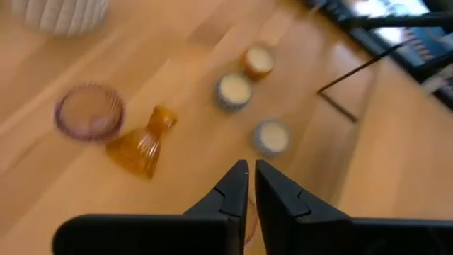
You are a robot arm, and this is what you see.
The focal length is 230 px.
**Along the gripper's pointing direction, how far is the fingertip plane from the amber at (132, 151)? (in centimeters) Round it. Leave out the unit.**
16

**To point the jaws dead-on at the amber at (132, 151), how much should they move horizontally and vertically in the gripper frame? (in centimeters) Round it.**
13 to the left, then 7 down

